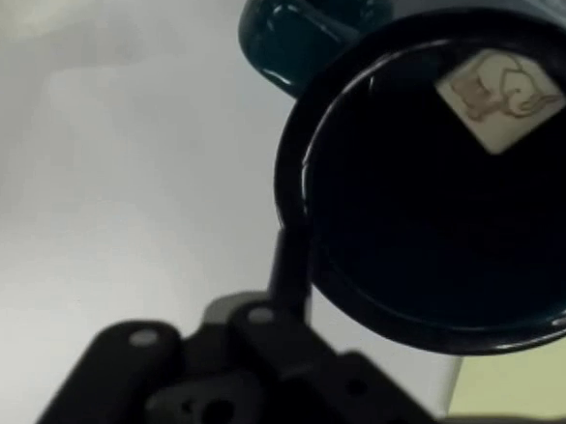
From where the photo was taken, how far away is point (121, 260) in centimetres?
35.7

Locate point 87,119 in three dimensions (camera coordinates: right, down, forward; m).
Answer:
(-0.087, -0.042, 0.321)

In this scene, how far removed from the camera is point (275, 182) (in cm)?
20.0

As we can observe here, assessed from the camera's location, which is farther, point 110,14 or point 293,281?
point 110,14

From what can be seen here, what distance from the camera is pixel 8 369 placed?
1.381 ft

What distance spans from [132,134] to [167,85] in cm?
3.2

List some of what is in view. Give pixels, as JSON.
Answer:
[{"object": "square wooden block", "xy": [500, 98]}]

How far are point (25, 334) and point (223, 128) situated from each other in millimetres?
181

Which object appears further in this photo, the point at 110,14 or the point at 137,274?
the point at 137,274

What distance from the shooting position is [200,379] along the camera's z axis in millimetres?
116

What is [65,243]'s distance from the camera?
36.2cm

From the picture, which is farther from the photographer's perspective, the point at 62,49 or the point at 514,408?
the point at 514,408

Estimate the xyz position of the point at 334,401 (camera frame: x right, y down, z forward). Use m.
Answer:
(0.007, 0.024, 0.092)

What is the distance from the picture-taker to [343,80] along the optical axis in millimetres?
180

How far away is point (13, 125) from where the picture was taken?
1.095ft

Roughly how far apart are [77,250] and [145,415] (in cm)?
27.0

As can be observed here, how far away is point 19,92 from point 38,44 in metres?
0.026

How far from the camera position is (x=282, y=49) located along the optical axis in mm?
193
